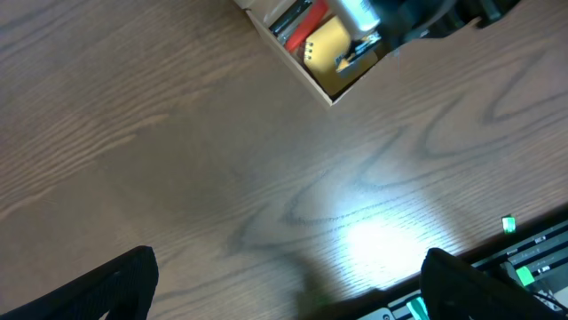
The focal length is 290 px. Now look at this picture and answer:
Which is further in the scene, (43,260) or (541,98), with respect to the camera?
(43,260)

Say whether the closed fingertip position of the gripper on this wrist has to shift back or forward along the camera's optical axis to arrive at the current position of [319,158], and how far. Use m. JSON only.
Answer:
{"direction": "forward", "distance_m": 0.312}

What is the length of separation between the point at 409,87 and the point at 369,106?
0.058 meters

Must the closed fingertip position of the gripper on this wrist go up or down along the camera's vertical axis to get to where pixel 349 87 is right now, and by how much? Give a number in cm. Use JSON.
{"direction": "up", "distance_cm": 13.0}

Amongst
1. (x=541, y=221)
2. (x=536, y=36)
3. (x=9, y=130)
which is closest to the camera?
(x=536, y=36)

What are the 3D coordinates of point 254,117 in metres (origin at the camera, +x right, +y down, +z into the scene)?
(-0.045, -0.061, 0.407)

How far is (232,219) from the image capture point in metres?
0.428

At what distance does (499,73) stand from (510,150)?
0.104 m

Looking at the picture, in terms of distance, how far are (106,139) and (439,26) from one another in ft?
1.467

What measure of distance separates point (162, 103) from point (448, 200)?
1.403 feet

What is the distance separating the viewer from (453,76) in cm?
37.9

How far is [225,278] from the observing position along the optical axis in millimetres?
441

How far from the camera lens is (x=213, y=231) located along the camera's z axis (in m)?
0.433

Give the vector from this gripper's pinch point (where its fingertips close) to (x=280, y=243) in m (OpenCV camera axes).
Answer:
(-0.008, 0.088, 0.331)

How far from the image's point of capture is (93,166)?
436mm

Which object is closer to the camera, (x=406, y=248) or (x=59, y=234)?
(x=406, y=248)

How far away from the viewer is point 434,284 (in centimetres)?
8.7

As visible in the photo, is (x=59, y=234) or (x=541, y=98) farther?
(x=59, y=234)

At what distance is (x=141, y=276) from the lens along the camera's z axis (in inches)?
3.44

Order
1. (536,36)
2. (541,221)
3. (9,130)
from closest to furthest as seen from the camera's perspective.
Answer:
1. (536,36)
2. (541,221)
3. (9,130)

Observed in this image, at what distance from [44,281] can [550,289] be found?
2.478 ft

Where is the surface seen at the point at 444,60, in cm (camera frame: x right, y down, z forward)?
(20.9, -13.2, 37.8)

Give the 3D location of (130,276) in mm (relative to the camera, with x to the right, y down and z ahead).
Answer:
(-44, 33, 81)

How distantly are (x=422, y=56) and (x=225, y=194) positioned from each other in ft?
1.084

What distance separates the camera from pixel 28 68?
426 millimetres

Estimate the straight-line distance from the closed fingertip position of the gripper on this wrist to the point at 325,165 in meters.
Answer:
0.318

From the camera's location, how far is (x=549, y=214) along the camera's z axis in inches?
15.29
